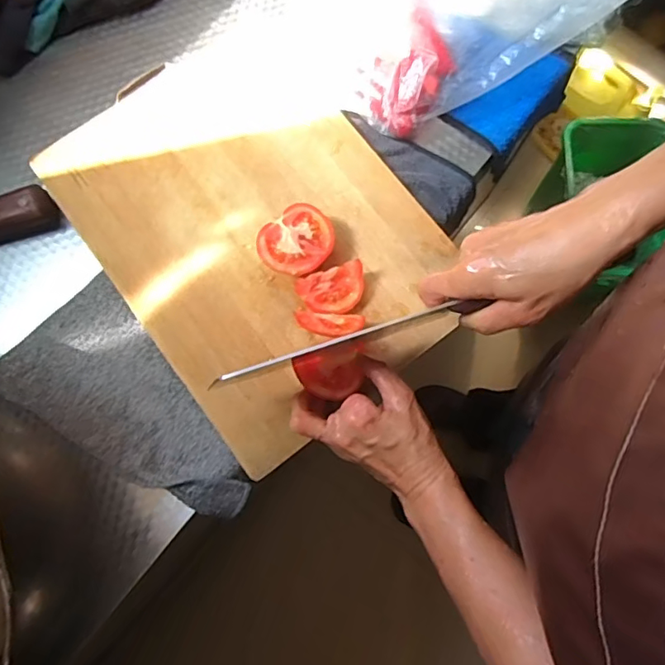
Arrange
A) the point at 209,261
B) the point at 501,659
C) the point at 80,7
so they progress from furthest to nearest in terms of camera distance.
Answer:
the point at 80,7, the point at 209,261, the point at 501,659

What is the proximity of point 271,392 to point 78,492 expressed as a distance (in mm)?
271

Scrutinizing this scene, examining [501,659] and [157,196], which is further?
[157,196]

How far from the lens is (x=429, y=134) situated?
52.6 centimetres

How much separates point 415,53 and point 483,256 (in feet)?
0.816

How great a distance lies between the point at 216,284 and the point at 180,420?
0.122 m

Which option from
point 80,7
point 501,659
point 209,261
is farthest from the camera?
point 80,7

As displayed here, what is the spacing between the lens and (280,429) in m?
0.453

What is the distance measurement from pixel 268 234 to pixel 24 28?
339 mm

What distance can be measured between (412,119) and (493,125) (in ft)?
0.298

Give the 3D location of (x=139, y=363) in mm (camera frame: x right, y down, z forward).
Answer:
(-172, 28, 480)

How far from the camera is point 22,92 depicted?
532 mm

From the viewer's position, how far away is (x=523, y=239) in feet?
1.053

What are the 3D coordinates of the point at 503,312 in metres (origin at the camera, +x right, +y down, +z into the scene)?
(0.109, -0.013, 0.339)

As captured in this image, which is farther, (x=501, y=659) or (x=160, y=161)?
(x=160, y=161)

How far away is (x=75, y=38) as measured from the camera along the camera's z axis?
0.541 m

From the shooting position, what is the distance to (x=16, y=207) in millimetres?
477

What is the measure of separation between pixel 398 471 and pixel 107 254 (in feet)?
1.029

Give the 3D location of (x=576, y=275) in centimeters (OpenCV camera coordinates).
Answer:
(14.2, -3.3, 31.0)

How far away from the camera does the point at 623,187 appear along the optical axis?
0.302 metres

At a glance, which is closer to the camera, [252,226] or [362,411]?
[362,411]

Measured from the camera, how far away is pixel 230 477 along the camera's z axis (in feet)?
1.500

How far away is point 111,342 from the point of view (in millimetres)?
484
